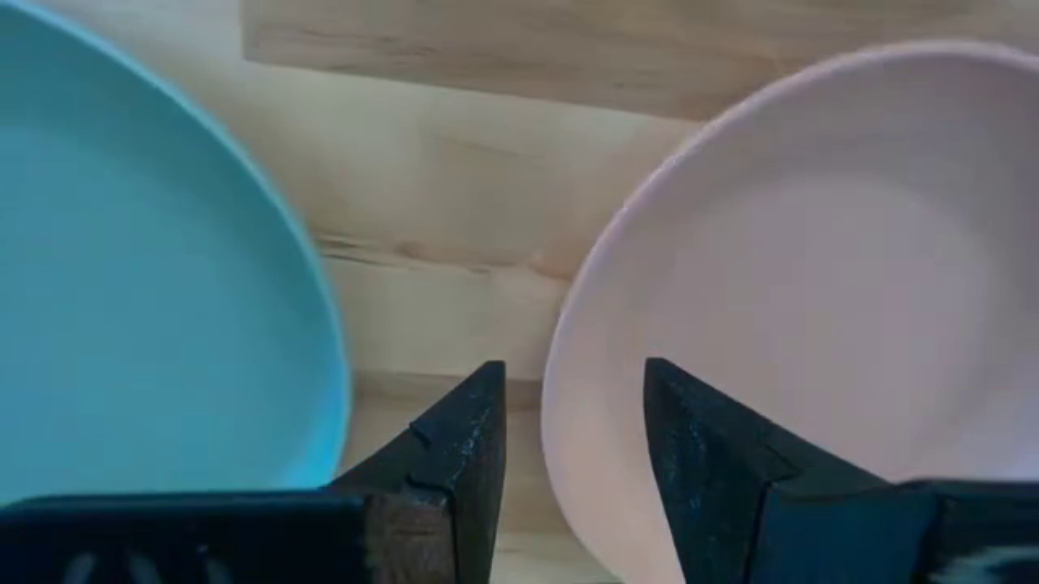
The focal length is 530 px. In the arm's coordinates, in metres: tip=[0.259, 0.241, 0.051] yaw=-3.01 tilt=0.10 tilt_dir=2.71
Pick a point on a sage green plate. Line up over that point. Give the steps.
Sage green plate: pixel (146, 278)
Where the gripper would land: (547, 272)
Error right in the image ≈ -0.115 m
Error up in the image ≈ 0.004 m
Image right, in the arm's axes = (cos(yaw), sin(yaw)) = (cos(-3.01), sin(-3.01)) = (-0.991, -0.131)
Image up, in the arm's axes = (-sin(yaw), cos(yaw)) = (0.131, -0.991)
Move = error right × image right + error up × image up = -0.115 × (-0.991, -0.131) + 0.004 × (0.131, -0.991) = (0.114, 0.011) m
Goal = tip + move = (0.259, 0.241) + (0.114, 0.011) = (0.373, 0.252) m
Distance to move = √(0.114² + 0.011²) = 0.115 m
Lined up already (within 0.02 m)? 0.115 ≥ 0.02, so no
